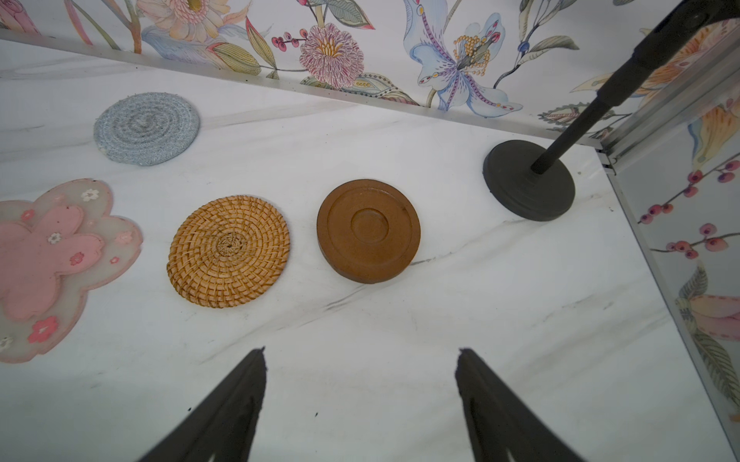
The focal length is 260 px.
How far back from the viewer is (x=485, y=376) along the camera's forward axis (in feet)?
0.257

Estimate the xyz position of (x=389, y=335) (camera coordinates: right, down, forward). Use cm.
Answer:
(2.5, 9.5, 23.0)

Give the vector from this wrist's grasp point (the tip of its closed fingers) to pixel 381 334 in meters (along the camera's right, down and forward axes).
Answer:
(0.017, 0.043, 0.134)

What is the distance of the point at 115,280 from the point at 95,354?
0.179 ft

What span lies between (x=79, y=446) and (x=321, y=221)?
0.734 feet

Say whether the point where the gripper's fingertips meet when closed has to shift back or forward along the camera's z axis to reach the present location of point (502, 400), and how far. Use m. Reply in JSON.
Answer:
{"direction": "back", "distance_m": 0.026}

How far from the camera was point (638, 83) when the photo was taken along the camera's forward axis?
0.218 metres

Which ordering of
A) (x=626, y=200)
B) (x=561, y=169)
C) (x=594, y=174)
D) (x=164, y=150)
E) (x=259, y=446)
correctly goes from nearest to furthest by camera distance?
(x=259, y=446), (x=164, y=150), (x=561, y=169), (x=594, y=174), (x=626, y=200)

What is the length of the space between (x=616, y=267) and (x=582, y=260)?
41 millimetres

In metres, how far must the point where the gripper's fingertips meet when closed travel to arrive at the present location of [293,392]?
0.140

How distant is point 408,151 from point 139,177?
306 mm

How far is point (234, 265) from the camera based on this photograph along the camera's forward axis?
237 millimetres

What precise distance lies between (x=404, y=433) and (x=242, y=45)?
46.4 centimetres

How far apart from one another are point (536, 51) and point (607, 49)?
0.273 ft

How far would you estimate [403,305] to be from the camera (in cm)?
24.4

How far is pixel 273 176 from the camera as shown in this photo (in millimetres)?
294

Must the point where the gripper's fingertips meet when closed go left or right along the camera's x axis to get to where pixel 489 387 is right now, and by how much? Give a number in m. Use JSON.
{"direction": "right", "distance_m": 0.036}

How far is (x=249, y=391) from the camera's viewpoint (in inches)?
3.25

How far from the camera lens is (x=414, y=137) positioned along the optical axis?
35.1 cm

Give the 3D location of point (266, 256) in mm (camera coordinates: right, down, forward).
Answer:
(-89, 31, 244)

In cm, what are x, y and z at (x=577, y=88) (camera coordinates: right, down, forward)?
(30.8, -17.6, 36.7)

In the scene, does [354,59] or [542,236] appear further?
[354,59]

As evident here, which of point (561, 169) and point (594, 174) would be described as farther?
point (594, 174)

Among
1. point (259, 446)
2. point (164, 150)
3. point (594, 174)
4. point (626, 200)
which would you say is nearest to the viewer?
point (259, 446)

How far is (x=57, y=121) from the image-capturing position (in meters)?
0.292

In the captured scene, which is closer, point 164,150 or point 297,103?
point 164,150

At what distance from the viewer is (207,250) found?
0.240m
